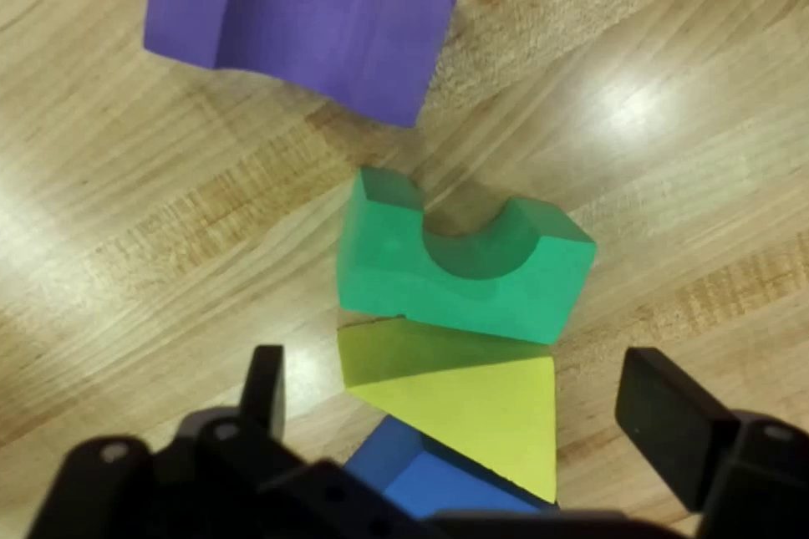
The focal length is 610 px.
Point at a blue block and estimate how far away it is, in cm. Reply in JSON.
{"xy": [430, 481], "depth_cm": 23.2}
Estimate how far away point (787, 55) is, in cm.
19.8
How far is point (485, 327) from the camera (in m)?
0.20
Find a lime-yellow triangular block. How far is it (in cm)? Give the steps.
Location: (464, 383)
Edges: (365, 324), (555, 429)
Size in pixels = √((555 − 365)² + (429 − 324)²) = 217 px
True size ≈ 7.8 cm
Distance from the camera = focal length × true size / size in pixels = 610 × 7.8 / 217 = 21.9 cm
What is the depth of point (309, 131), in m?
0.20
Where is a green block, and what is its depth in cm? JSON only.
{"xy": [494, 281], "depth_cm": 19.1}
